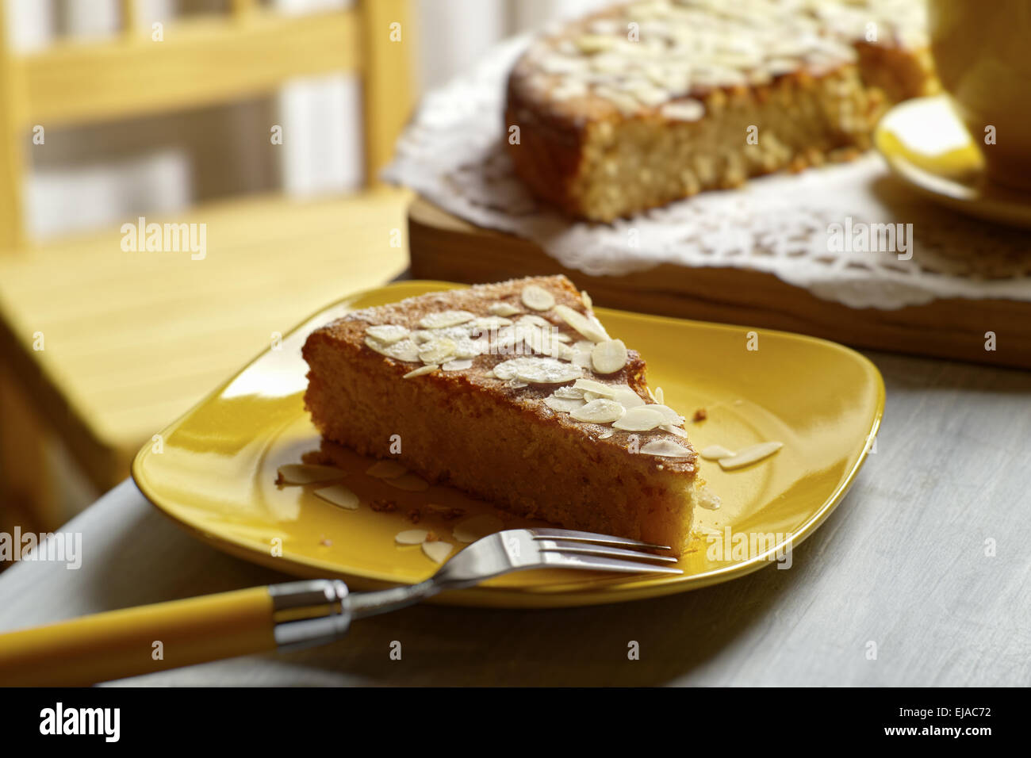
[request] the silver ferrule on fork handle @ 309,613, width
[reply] 0.014 m
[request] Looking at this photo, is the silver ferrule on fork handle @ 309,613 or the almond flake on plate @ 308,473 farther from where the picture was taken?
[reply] the almond flake on plate
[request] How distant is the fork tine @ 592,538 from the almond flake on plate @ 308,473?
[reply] 0.085 m
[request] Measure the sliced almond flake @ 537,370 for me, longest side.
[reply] 0.023 m
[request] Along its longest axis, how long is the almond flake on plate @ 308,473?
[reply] 0.018 m
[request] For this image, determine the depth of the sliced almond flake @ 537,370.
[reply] 0.457 m
